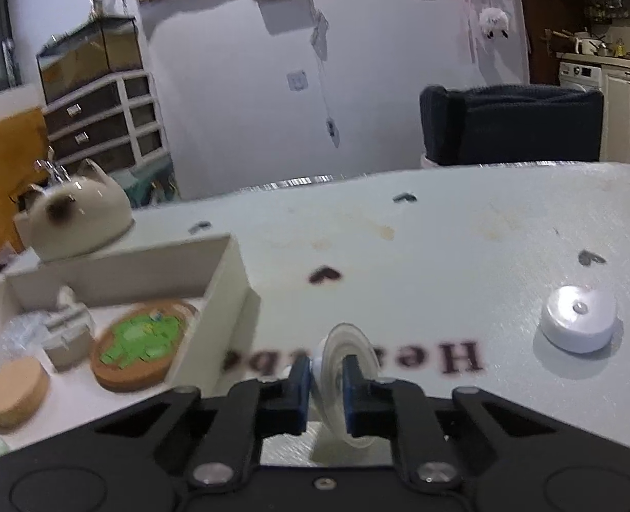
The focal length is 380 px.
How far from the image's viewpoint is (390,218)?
39.8cm

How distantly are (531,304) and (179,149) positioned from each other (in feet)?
3.93

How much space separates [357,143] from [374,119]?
0.09 metres

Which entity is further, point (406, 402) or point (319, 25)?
point (319, 25)

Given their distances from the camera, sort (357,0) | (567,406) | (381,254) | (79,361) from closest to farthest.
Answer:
(567,406)
(79,361)
(381,254)
(357,0)

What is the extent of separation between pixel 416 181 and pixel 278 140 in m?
0.75

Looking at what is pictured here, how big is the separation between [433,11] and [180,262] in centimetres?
98.3

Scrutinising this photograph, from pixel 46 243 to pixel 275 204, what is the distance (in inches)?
13.64

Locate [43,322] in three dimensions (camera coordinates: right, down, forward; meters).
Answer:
(-0.292, 0.068, 0.329)

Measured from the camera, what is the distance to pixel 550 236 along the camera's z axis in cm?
30.7

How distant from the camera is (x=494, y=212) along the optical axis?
368 mm

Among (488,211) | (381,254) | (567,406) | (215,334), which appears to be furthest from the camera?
(488,211)

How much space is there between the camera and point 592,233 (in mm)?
296

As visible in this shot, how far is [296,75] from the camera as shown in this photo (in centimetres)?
103.0

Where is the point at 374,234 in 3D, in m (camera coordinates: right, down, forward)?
(0.058, -0.021, 0.371)

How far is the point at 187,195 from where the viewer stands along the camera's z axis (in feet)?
4.17

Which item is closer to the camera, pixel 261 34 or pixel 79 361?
pixel 79 361

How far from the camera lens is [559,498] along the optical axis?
4.1cm

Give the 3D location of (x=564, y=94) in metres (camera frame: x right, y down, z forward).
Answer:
(0.460, -0.307, 0.556)

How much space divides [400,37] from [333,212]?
77.5cm

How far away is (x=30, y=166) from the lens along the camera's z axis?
1122 millimetres

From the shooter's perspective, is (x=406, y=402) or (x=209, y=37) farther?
(x=209, y=37)

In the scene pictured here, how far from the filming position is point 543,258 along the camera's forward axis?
0.28 metres
